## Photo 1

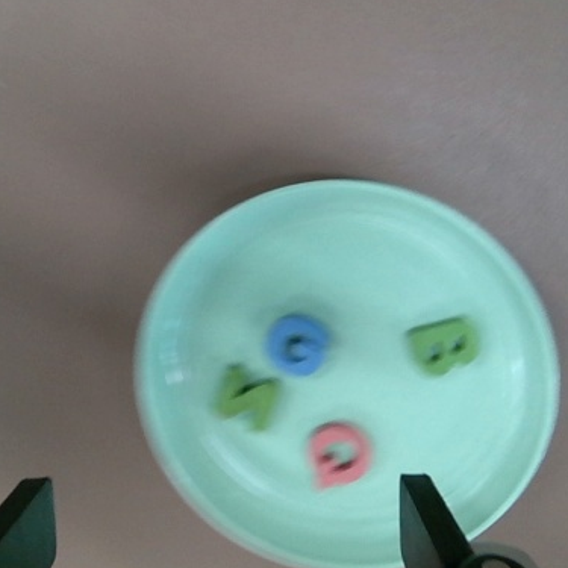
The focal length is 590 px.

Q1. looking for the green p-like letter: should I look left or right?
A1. right

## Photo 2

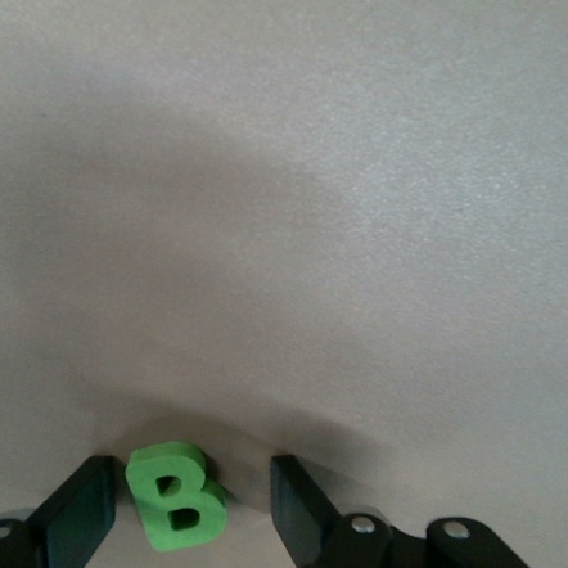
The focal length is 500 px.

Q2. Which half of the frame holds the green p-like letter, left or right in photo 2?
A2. left

